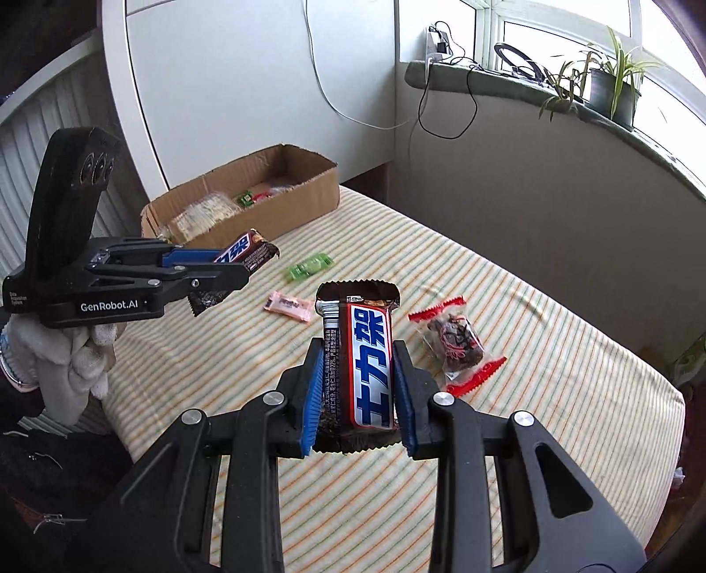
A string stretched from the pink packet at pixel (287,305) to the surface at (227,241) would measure 105 mm.
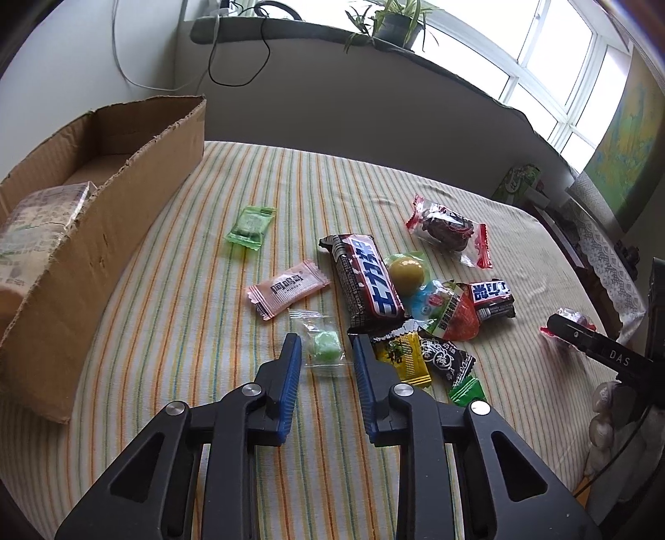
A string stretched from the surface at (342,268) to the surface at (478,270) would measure 148 mm.
